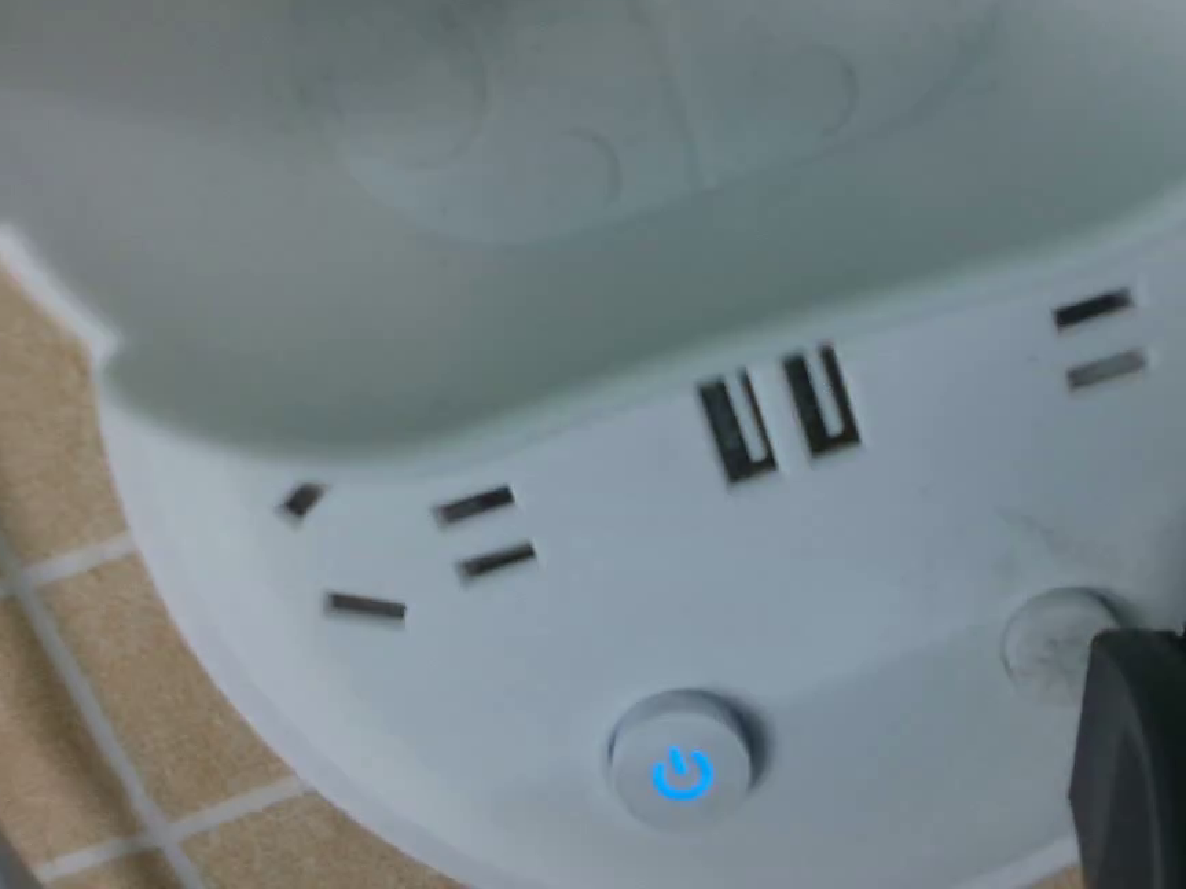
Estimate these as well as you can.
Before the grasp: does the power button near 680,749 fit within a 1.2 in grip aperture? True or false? true
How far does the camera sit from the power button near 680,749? about 5.3 in
